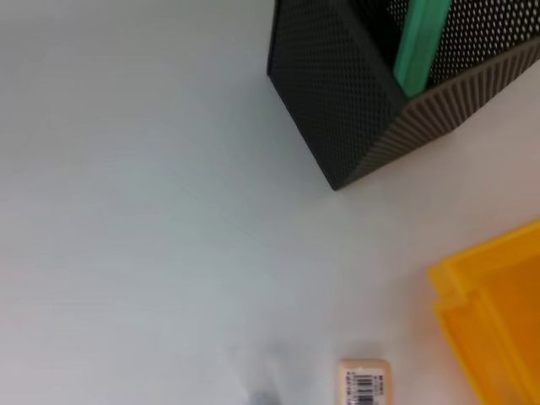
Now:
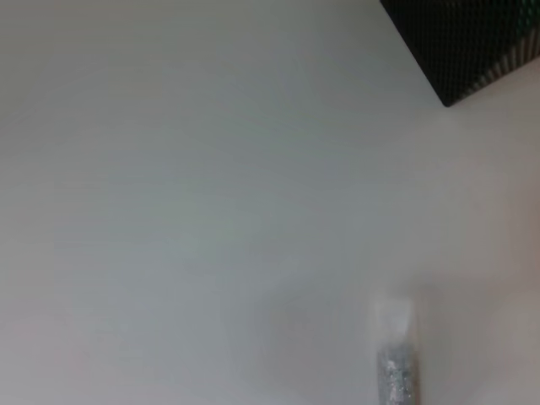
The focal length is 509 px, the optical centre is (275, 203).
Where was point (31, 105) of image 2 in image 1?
out of view
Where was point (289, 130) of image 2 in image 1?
[203, 206]
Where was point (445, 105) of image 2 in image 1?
[333, 189]
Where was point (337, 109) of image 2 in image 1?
[245, 189]
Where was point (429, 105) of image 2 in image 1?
[320, 189]
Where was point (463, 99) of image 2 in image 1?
[349, 186]
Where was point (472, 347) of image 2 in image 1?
[349, 397]
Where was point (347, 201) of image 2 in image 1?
[249, 268]
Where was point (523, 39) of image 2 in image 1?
[371, 152]
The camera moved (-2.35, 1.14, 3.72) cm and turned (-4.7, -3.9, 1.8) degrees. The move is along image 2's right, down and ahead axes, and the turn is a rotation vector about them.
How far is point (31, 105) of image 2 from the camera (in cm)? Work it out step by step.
In image 1: out of view, so can't triangulate
Estimated depth ≈ 20.3 cm
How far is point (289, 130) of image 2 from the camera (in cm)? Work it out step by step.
In image 1: (203, 206)
Lens distortion: small
Corrected for the turn = (203, 206) rotated by (4.7, 3.9, -1.8) degrees = (237, 166)
Disparity in x = 237 − 289 = -52 px
Pixels from centre = 237 − 275 = -38 px
Depth = (focal length × move right − pixels from centre × move ahead) / disparity = (509 × (-2.35) − (-38) × 3.72) / (-52) = (-1196.15 − (-141.36)) / (-52) = -1054.79 / (-52) = 20.3 cm
